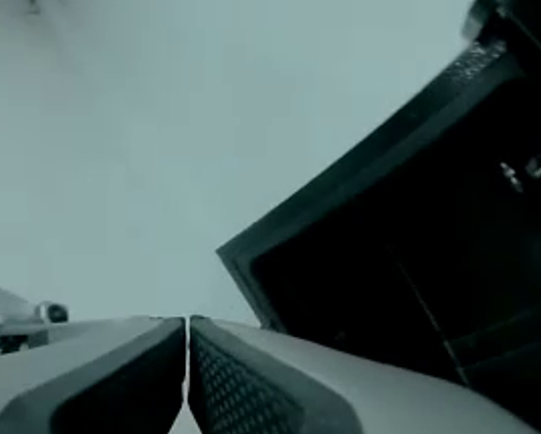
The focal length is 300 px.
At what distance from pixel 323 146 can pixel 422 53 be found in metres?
0.269

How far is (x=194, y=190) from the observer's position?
3.097ft

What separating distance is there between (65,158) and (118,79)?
36.6 cm

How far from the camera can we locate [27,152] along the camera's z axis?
2.639 feet

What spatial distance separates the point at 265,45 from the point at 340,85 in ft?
0.658

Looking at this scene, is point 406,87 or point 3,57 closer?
point 406,87

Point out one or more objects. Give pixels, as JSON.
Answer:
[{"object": "fridge", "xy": [493, 225]}]

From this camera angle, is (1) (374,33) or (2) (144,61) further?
(2) (144,61)

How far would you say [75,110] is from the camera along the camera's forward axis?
3.226 feet

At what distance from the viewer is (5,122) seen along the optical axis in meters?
0.782

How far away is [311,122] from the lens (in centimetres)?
65.4

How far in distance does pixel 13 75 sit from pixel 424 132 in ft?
4.580

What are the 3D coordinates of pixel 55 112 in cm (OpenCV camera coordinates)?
(-81.3, -38.8, 92.4)

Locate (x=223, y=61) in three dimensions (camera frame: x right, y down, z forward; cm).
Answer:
(-10.9, -39.6, 70.8)

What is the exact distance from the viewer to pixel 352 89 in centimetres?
57.9

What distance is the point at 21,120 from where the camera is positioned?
82.4 centimetres

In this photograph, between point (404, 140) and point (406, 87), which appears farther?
point (406, 87)

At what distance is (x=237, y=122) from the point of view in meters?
0.759
